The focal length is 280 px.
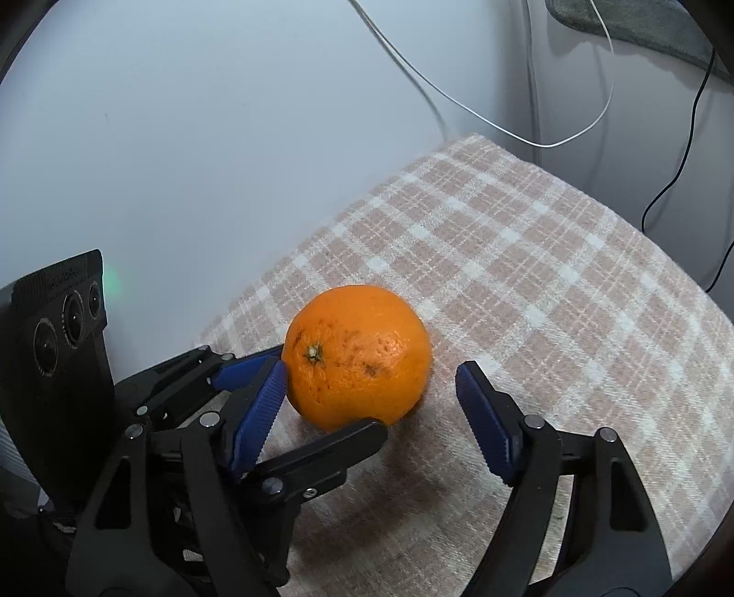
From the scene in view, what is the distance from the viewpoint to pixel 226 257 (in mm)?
200

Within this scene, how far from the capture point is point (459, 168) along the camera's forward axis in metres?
0.216

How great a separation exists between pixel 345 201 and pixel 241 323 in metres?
0.132

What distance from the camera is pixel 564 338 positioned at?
12.3 centimetres

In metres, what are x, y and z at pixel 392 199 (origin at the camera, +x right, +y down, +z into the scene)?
(0.020, -0.074, 0.221)

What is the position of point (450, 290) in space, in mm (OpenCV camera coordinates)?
(49, 0, 163)

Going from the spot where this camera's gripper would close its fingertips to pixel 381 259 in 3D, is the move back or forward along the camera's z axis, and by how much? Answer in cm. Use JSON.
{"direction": "forward", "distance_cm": 6.4}

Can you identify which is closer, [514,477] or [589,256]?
[514,477]

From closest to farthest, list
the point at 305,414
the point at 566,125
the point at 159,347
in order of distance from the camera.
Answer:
the point at 305,414, the point at 159,347, the point at 566,125

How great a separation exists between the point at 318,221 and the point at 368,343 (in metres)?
0.151

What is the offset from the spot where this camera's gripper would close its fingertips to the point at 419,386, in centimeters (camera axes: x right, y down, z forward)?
(2.1, 0.5, -1.2)

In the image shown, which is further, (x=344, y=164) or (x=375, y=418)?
(x=344, y=164)

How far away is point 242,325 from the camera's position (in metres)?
0.203

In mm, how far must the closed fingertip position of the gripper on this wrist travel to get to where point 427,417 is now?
40

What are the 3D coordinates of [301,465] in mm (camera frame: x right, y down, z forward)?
(-22, 58, 79)

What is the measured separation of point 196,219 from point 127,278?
74 mm

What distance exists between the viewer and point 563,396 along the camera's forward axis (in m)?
0.109

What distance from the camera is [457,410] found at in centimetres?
12.7

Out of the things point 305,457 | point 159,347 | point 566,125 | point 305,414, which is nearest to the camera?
point 305,457

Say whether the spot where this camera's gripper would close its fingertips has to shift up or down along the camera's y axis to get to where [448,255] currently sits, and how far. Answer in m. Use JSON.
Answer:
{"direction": "up", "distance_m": 0.059}

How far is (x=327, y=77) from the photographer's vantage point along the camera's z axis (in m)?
0.159

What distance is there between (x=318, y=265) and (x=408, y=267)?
0.069 meters

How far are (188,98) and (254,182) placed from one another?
0.081 metres

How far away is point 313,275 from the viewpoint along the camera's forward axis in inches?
8.12

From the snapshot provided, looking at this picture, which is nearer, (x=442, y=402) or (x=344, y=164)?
(x=442, y=402)

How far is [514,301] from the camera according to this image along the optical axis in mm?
145

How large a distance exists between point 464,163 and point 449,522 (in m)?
0.255
